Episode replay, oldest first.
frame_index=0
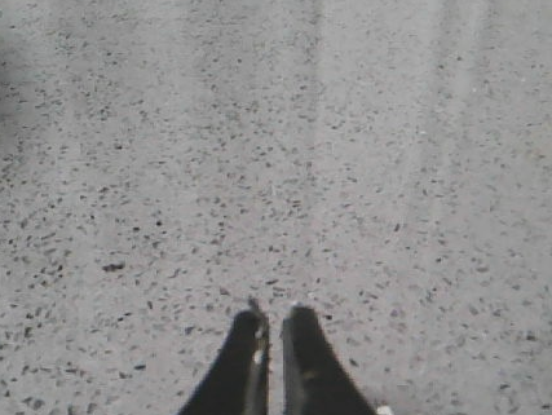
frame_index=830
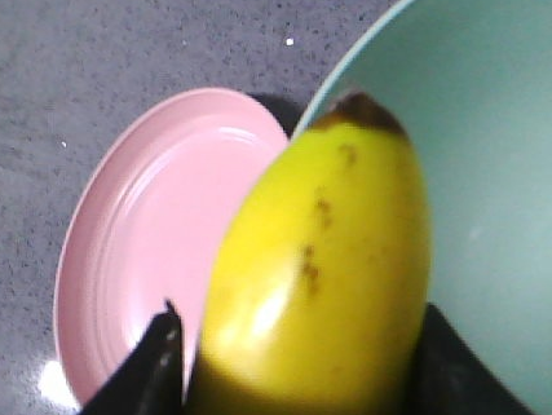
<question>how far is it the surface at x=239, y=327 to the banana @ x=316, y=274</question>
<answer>1.3 cm</answer>
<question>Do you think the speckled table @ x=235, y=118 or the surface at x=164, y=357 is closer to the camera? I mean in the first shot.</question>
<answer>The surface at x=164, y=357</answer>
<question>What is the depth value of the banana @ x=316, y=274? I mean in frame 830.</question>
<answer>8.6 cm</answer>
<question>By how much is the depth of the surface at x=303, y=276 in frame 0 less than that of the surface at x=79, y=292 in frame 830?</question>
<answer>22.5 cm</answer>
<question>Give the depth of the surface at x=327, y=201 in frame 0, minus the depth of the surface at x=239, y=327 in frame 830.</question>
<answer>12.5 cm</answer>
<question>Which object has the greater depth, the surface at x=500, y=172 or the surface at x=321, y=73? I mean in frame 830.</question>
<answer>The surface at x=321, y=73</answer>
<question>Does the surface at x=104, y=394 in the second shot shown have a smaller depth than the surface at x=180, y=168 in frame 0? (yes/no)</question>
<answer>Yes</answer>
